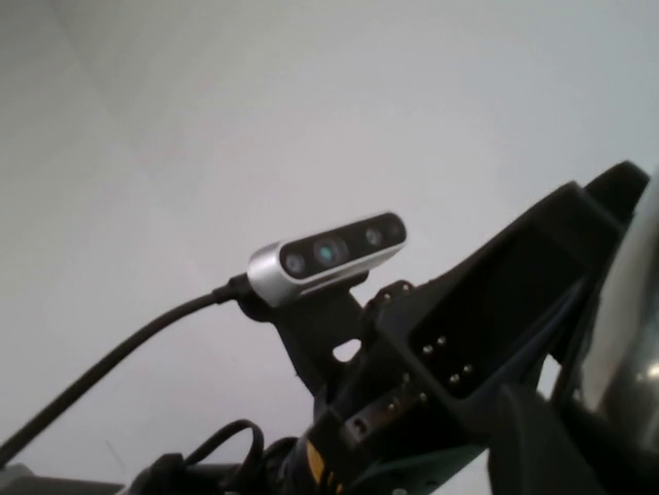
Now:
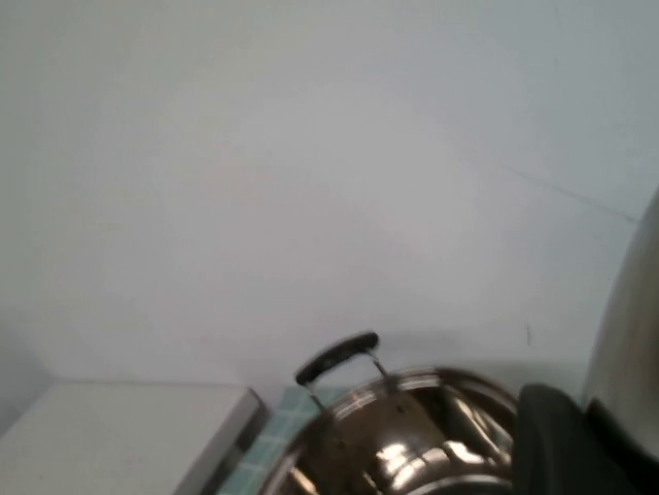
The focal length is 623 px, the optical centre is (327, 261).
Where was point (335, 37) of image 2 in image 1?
out of view
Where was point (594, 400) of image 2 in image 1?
on the gripper
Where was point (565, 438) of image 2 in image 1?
on the gripper
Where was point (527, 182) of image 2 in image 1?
out of view
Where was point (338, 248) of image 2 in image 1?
out of view
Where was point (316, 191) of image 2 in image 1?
out of view
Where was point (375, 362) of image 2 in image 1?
out of view
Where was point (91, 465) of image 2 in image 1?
out of view
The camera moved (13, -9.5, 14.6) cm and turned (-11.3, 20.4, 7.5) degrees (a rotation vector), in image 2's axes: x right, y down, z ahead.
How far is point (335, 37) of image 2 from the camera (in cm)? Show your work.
In image 1: out of view, so can't triangulate
Depth by eye ≈ 43.9 cm
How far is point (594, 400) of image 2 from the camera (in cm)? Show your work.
In image 1: it moves with the camera, so can't triangulate
Depth by eye ≈ 11.3 cm
